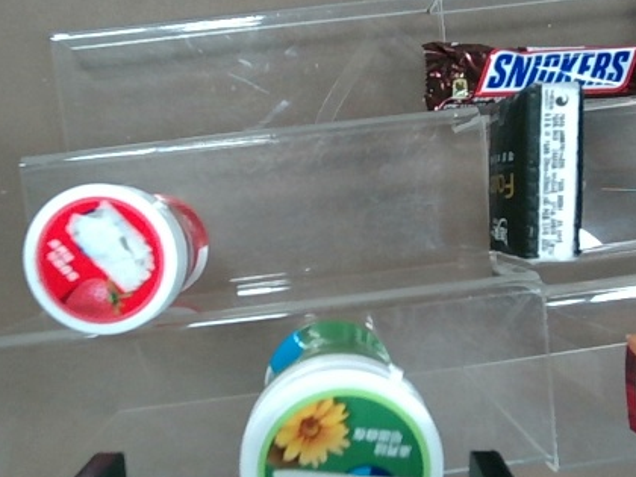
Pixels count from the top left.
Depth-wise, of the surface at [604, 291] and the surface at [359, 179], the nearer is the surface at [604, 291].
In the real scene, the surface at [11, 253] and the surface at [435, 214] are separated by 27 cm, point to point.
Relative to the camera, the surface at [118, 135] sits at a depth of 38 cm.
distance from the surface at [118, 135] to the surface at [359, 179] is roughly 17 cm
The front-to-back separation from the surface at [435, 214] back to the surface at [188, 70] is 7 cm.
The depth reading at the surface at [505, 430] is 24 cm.
